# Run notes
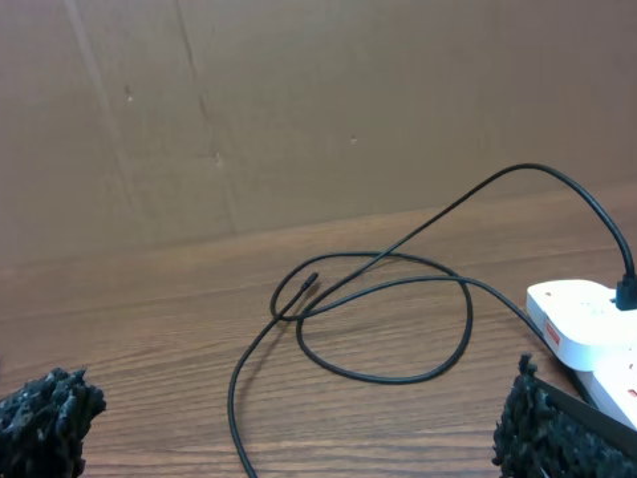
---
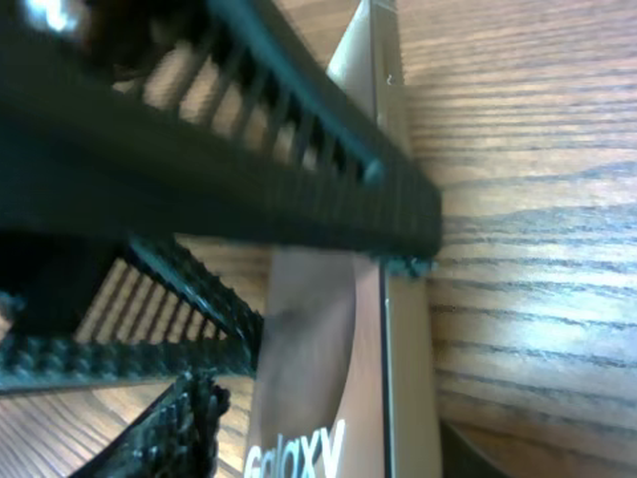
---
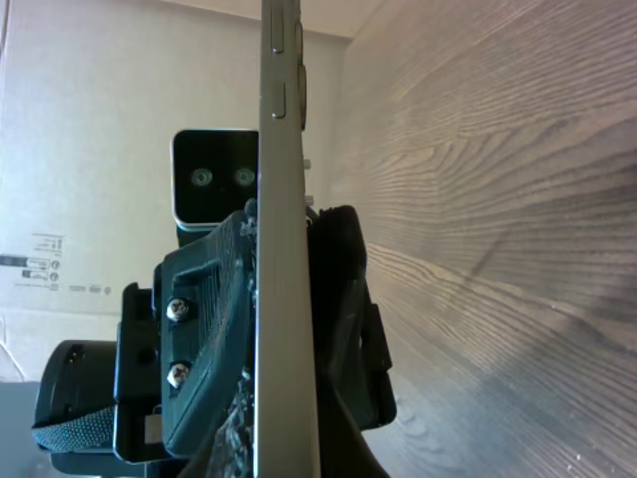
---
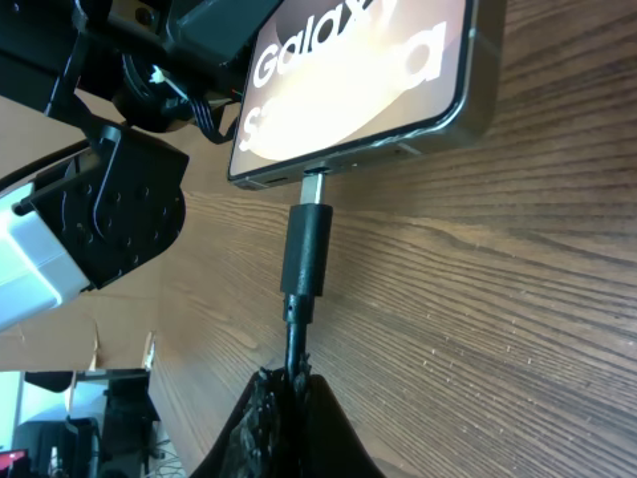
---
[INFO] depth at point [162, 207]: 22 centimetres
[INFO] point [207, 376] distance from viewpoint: 62 centimetres
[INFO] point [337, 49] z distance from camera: 9 centimetres
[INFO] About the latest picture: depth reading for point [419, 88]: 7 centimetres
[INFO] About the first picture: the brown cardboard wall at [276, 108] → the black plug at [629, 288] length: 44 centimetres
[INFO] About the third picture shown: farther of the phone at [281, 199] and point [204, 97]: point [204, 97]
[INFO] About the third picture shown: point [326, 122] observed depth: 95 centimetres
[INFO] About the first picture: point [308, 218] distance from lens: 65 centimetres
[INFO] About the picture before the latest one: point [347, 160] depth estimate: 80 centimetres
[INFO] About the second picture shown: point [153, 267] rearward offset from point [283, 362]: 2 centimetres
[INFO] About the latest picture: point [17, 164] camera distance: 73 centimetres
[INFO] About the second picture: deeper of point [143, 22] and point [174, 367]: point [174, 367]
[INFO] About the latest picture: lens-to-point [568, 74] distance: 23 centimetres
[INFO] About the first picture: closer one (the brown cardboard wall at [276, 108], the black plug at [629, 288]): the black plug
